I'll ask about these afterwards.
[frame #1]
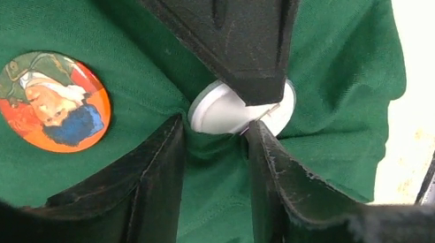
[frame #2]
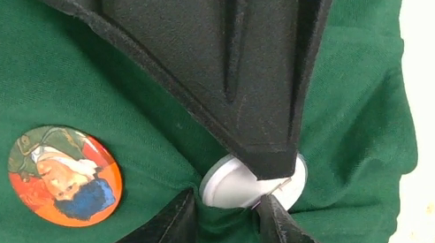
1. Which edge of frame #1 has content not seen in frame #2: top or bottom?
bottom
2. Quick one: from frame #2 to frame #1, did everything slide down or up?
up
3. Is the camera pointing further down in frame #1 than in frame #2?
yes
